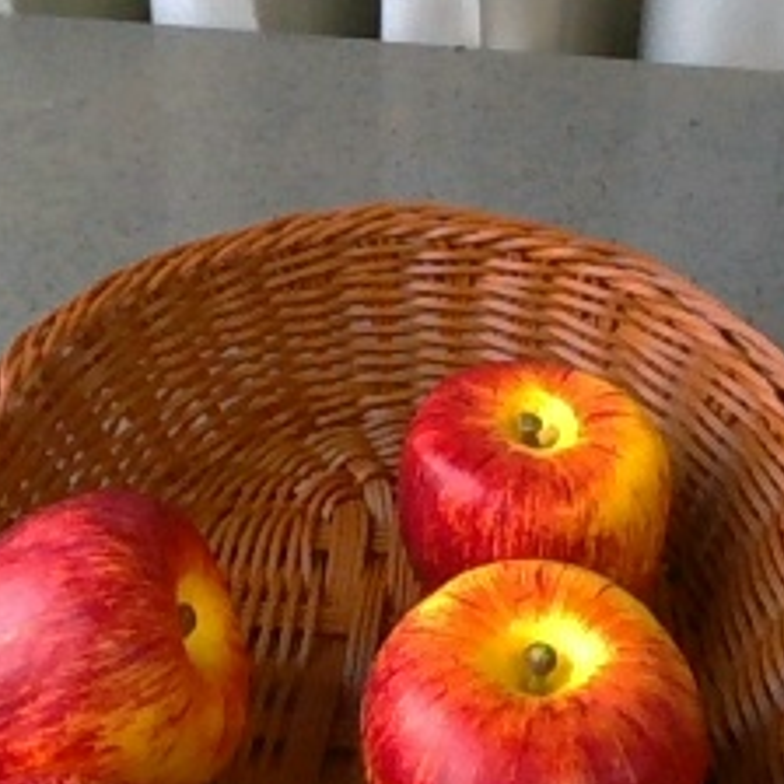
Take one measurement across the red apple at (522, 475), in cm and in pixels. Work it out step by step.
Actual size ≈ 6.6 cm
Edges: (400, 470), (669, 482)
Apparent size = √((669 − 400)² + (482 − 470)²) = 269 px
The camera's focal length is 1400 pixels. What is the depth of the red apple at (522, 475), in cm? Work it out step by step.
Depth = focal length × actual size / apparent size = 1400 × 6.6 / 269 = 34.3 cm
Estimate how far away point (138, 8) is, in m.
0.76
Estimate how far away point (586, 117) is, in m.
0.65
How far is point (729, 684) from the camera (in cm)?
34.1
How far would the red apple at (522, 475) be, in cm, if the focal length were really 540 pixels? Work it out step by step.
Depth = focal length × actual size / apparent size = 540 × 6.6 / 269 = 13.2 cm
